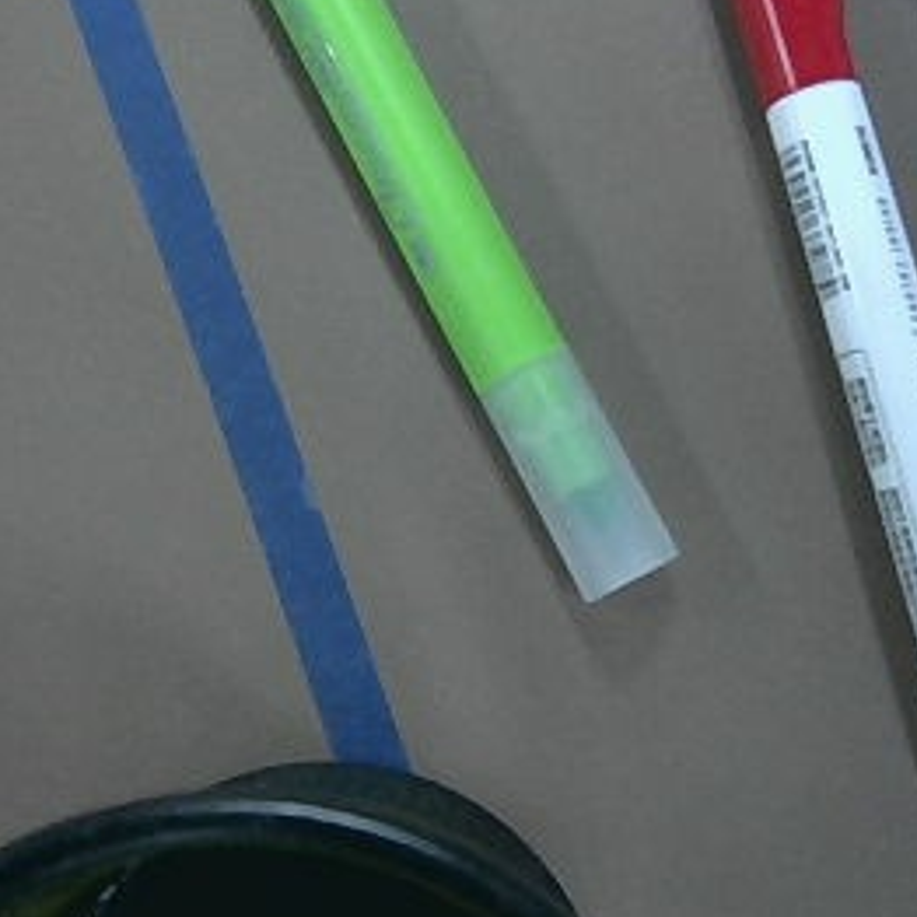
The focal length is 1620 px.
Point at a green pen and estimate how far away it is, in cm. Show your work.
Position in the image: (512, 348)
Edges: (385, 223), (475, 176)
Size in the image = √((475 - 385)² + (223 - 176)²) = 102 px
Physical size ≈ 1.5 cm
Depth = focal length × physical size / size in the image = 1620 × 1.5 / 102 = 23.8 cm
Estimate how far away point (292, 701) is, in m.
0.24
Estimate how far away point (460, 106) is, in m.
0.26
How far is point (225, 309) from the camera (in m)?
0.25
